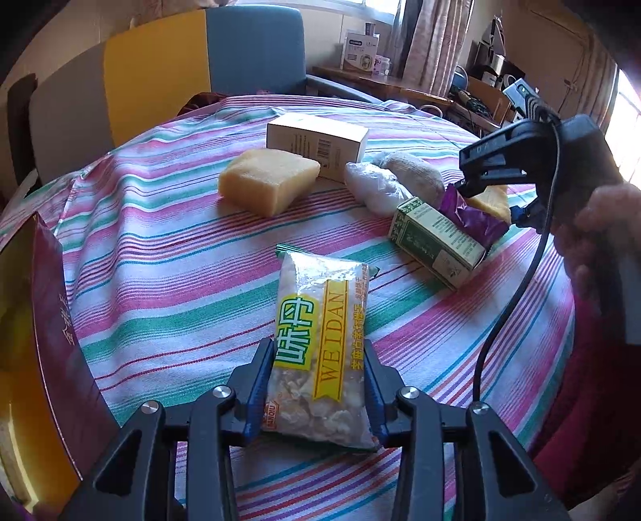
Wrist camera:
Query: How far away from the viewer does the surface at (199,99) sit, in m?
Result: 0.443 m.
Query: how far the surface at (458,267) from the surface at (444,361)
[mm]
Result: 65 mm.
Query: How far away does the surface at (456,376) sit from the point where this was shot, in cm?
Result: 12.2 cm.
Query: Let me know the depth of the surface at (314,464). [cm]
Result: 9.3 cm.
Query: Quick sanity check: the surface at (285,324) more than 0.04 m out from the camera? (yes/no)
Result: Yes.
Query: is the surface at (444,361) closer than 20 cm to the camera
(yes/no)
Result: Yes.
